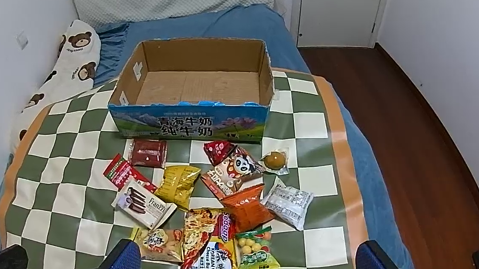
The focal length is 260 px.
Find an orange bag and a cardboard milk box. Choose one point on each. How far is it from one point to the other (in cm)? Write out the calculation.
Orange bag: at (245, 207), depth: about 49.8 cm
Cardboard milk box: at (190, 88), depth: about 67.7 cm
Difference across the image: about 32.2 cm
Depth difference = 67.7 - 49.8 = 17.9 cm
Distance = sqrt(difference across the image^2 + depth difference^2) = sqrt(32.2^2 + 17.9^2) = 36.8 cm
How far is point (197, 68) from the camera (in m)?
0.70
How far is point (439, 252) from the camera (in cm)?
108.6
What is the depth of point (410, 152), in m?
1.47
